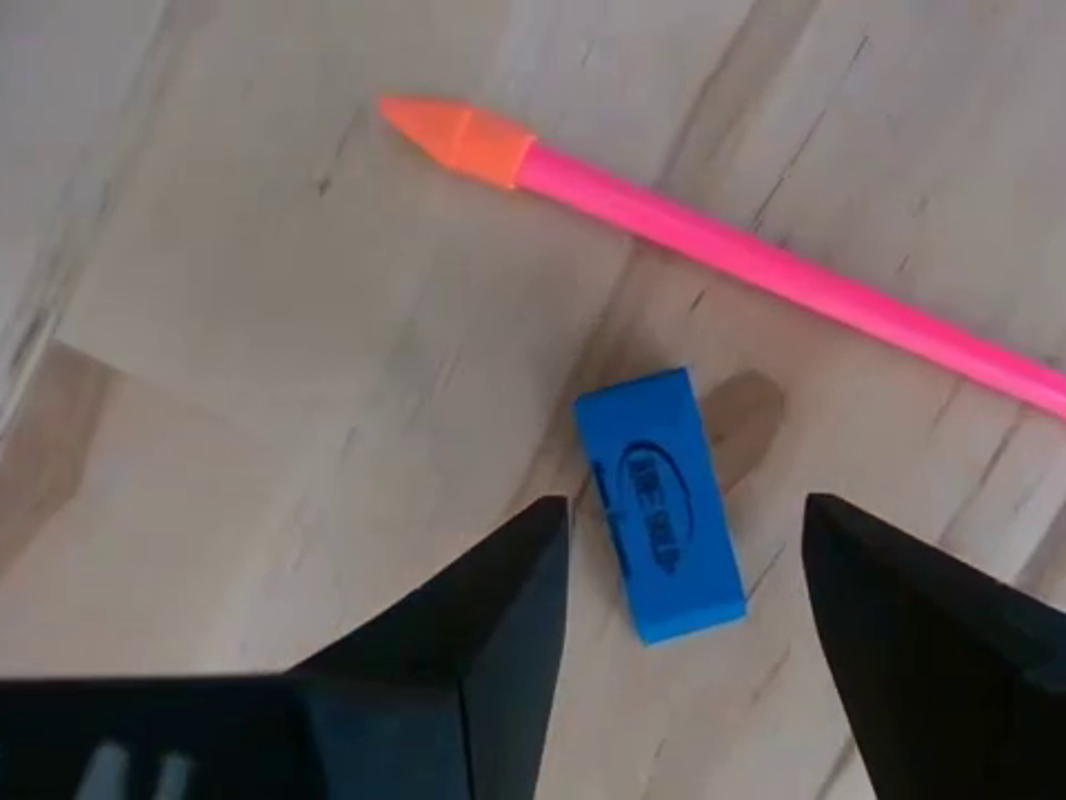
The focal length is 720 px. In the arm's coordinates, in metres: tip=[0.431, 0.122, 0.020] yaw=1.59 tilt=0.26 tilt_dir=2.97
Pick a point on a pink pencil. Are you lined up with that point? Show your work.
Pink pencil: at (476, 143)
Where the gripper would land: (691, 512)
Offset right in the picture ~ -0.034 m
Offset up in the picture ~ 0.060 m
Picture right, in the arm's axes = (cos(yaw), sin(yaw)) = (cos(1.59), sin(1.59)) = (-0.019, 1.000)
Picture up, in the arm's axes = (-sin(yaw), cos(yaw)) = (-1.000, -0.019)
Move = offset right * picture right + offset up * picture up = -0.034 * (-0.019, 1.000) + 0.060 * (-1.000, -0.019) = (-0.059, -0.035) m
New position = tip + move = (0.431, 0.122) + (-0.059, -0.035) = (0.372, 0.087) m
Distance to move = sqrt((-0.059)**2 + (-0.035)**2) = 0.069 m
Lined up (within 0.02 m)? 0.069 >= 0.02, so no
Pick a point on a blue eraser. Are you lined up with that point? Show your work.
Blue eraser: at (640, 421)
Where the gripper would land: (691, 512)
Offset right in the picture ~ -0.008 m
Offset up in the picture ~ 0.015 m
Picture right, in the arm's axes = (cos(yaw), sin(yaw)) = (cos(1.59), sin(1.59)) = (-0.019, 1.000)
Picture up, in the arm's axes = (-sin(yaw), cos(yaw)) = (-1.000, -0.019)
Move = offset right * picture right + offset up * picture up = -0.008 * (-0.019, 1.000) + 0.015 * (-1.000, -0.019) = (-0.015, -0.008) m
New position = tip + move = (0.431, 0.122) + (-0.015, -0.008) = (0.416, 0.114) m
Distance to move = sqrt((-0.015)**2 + (-0.008)**2) = 0.017 m
Lined up (within 0.02 m)? 0.017 < 0.02, so yes
